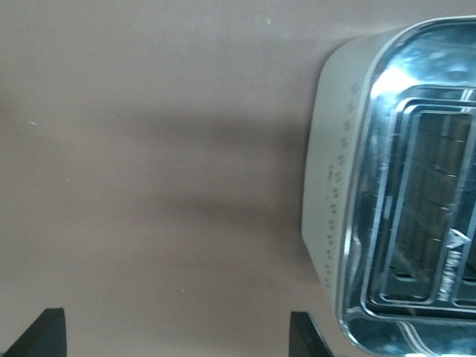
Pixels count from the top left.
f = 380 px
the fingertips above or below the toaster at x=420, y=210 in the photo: below
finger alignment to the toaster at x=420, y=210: right: 7.0 inches / up: 0.9 inches
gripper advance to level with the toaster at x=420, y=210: 5.1 inches
